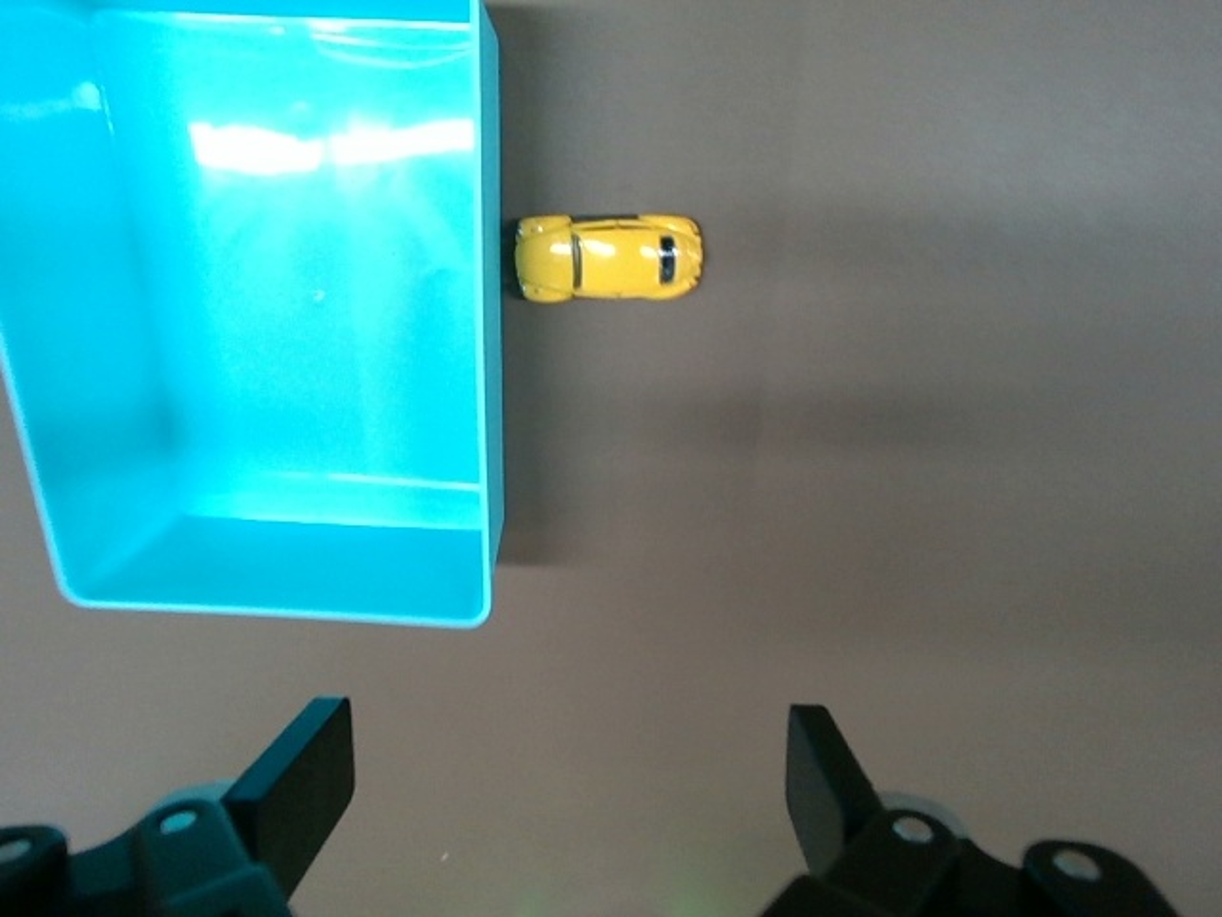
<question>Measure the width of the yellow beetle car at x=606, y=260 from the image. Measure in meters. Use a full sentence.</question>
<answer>The real width of the yellow beetle car at x=606, y=260 is roughly 0.044 meters.</answer>
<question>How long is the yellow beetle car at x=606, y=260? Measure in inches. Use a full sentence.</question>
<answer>The longest side of the yellow beetle car at x=606, y=260 is approximately 4.3 inches.</answer>
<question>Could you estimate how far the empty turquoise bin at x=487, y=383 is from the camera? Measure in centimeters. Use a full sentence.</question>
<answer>The empty turquoise bin at x=487, y=383 has a depth from the camera of 38.0 centimeters.</answer>
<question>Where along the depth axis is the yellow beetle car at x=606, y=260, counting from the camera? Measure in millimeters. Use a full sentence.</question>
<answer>The distance between the lens and the yellow beetle car at x=606, y=260 is 409 millimeters.</answer>
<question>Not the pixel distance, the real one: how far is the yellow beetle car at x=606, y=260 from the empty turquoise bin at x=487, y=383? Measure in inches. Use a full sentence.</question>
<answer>The vector from the yellow beetle car at x=606, y=260 to the empty turquoise bin at x=487, y=383 has a length of 3.8 inches.</answer>
